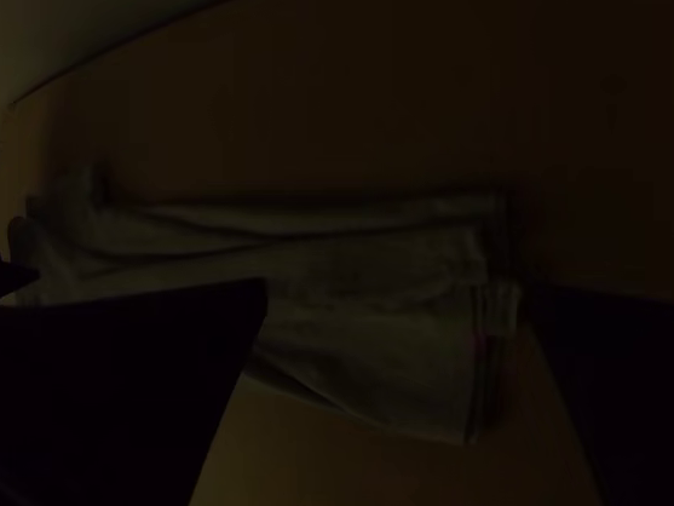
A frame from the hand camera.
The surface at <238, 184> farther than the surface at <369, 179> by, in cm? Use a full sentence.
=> Along the depth axis, the surface at <238, 184> lies beyond the surface at <369, 179> by 4.9 centimeters.
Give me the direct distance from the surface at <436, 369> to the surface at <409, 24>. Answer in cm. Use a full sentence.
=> The real-world distance between the surface at <436, 369> and the surface at <409, 24> is approximately 26.2 centimeters.
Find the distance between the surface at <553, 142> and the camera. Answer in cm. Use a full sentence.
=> The range from the camera to the surface at <553, 142> is 24.7 centimeters.
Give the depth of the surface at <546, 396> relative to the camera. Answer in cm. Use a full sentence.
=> The z-distance from the camera to the surface at <546, 396> is 25.9 centimeters.
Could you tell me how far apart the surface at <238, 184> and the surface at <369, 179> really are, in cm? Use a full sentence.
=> In the real scene, the surface at <238, 184> and the surface at <369, 179> are separated by 12.0 centimeters, point to point.
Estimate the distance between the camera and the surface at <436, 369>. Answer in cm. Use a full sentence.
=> The camera's distance to the surface at <436, 369> comes out to 28.7 centimeters.
